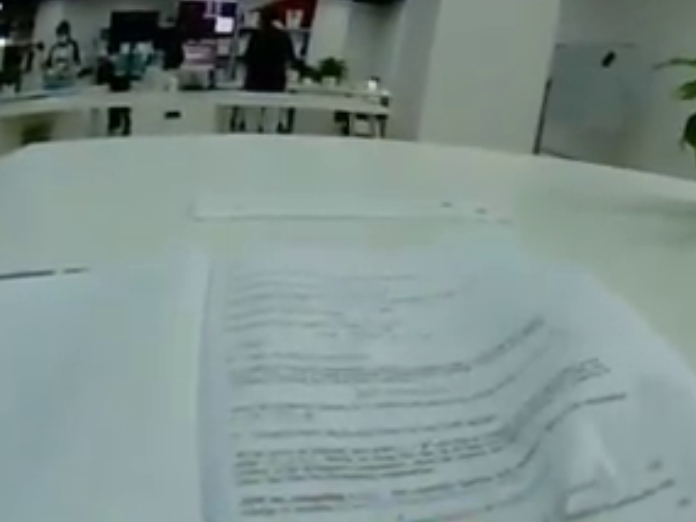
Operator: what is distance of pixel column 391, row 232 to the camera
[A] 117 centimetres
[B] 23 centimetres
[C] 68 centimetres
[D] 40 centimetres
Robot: [D] 40 centimetres
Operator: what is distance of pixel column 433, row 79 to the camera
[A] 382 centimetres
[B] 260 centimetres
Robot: [B] 260 centimetres
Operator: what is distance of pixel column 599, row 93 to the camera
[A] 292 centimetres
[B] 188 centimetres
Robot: [A] 292 centimetres
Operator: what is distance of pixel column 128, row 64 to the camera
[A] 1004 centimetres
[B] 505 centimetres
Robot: [B] 505 centimetres
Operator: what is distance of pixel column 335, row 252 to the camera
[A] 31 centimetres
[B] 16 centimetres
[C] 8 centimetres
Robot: [A] 31 centimetres
